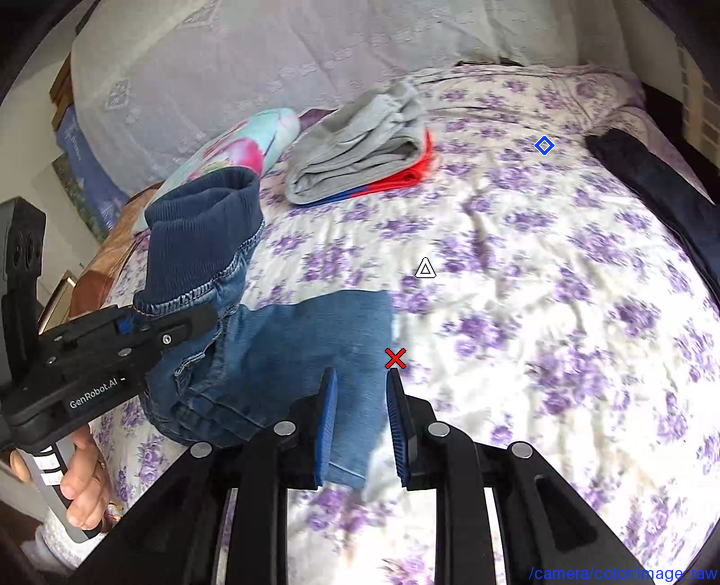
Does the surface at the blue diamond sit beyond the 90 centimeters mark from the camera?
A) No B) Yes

A) No

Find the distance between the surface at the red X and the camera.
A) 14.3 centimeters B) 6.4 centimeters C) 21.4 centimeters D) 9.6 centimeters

C) 21.4 centimeters

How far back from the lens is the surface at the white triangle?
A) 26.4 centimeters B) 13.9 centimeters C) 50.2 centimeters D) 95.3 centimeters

A) 26.4 centimeters

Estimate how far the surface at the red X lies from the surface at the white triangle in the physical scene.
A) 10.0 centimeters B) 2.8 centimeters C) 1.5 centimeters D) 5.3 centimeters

A) 10.0 centimeters

